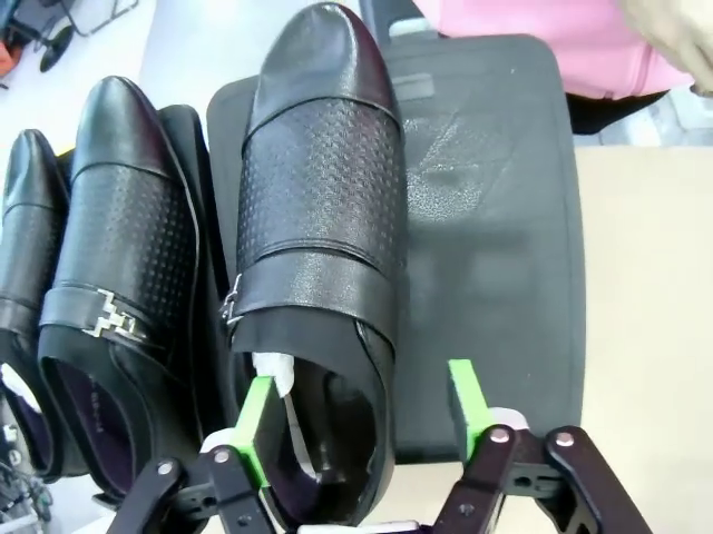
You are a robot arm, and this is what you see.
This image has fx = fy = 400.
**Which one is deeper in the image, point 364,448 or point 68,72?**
point 68,72

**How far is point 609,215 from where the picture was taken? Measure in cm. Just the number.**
28.2

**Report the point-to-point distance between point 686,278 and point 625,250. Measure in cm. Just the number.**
6.7

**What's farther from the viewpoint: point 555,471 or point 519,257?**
point 519,257

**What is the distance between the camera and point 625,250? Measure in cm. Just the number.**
27.6

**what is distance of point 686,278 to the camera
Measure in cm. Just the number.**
26.1

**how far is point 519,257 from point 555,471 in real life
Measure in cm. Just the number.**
14.3

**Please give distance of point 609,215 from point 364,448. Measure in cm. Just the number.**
25.7

